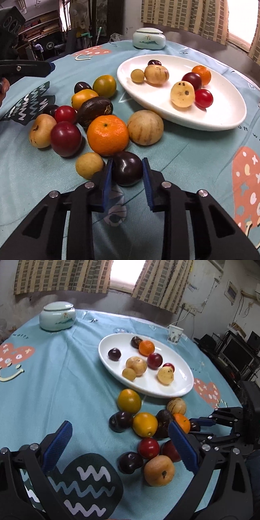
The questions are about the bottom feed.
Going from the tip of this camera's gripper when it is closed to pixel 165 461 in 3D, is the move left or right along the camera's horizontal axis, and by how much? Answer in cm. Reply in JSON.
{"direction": "right", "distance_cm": 5.8}

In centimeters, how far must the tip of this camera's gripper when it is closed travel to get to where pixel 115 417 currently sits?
3.7

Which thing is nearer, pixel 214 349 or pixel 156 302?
pixel 156 302

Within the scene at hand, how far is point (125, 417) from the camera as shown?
165mm

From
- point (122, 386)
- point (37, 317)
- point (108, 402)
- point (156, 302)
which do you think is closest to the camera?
point (108, 402)

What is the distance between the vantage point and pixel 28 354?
0.21 metres

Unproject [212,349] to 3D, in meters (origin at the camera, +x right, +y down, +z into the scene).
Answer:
(0.943, -0.445, 1.105)

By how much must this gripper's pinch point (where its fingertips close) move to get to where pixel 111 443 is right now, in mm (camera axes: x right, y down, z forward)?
(-14, 44, 28)

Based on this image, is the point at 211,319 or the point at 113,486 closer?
the point at 113,486

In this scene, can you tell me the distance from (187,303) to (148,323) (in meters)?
0.81

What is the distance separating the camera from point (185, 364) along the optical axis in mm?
338

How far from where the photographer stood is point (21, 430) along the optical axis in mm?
116

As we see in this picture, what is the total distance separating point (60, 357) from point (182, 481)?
1.123 ft

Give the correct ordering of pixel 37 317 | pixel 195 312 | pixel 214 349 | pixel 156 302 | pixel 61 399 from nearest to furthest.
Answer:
pixel 61 399 → pixel 37 317 → pixel 156 302 → pixel 195 312 → pixel 214 349

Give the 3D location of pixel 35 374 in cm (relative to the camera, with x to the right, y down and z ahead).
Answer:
(-18.1, -3.0, 18.5)

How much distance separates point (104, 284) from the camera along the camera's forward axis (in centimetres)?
69.4

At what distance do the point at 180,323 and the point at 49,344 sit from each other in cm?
130.4

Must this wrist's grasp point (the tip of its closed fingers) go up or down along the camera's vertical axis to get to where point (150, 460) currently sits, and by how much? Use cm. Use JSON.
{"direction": "down", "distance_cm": 6.1}

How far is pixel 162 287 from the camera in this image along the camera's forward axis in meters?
0.70

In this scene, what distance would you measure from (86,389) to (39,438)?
11.8 cm

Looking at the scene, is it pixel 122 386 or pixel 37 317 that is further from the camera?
pixel 37 317

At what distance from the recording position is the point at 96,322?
42.7 cm

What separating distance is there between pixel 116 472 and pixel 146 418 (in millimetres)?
85

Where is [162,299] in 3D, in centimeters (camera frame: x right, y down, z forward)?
(28.0, -73.0, 78.1)

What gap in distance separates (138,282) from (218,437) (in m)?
1.06

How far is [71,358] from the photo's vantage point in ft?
0.81

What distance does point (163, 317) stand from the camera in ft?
3.47
